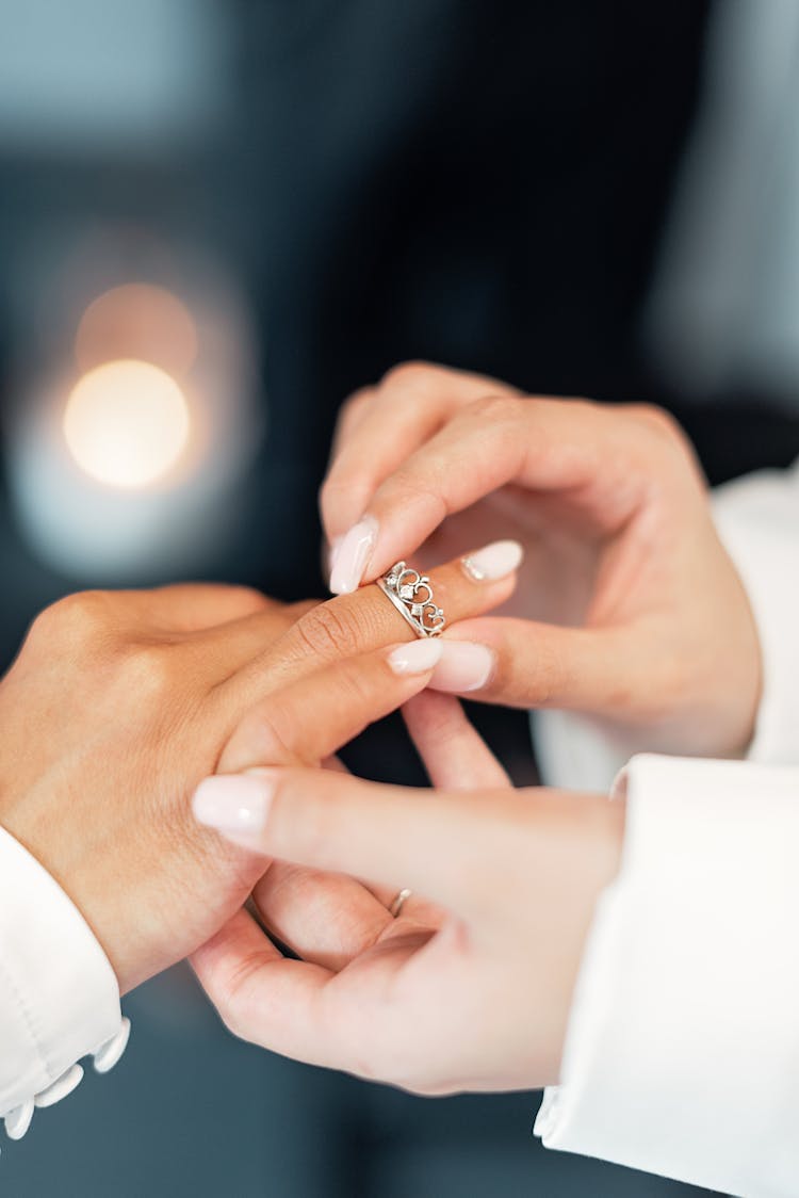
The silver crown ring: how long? 0.7 inches
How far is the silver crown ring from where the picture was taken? 13.9 inches
